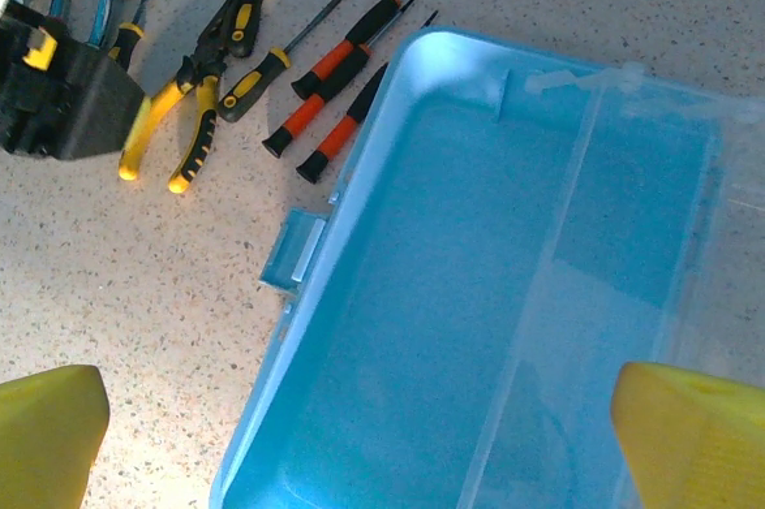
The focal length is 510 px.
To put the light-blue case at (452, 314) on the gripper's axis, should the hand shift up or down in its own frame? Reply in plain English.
It's down in the gripper's frame.
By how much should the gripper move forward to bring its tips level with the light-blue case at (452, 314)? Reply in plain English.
6.4 inches from the fingertips.
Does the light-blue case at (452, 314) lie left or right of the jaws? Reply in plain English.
Right for the light-blue case at (452, 314).
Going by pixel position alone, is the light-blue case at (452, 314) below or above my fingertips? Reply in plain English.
The light-blue case at (452, 314) appears above the fingertips in the picture.
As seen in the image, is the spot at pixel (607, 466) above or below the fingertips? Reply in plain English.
In the image, the spot at pixel (607, 466) is below the fingertips.
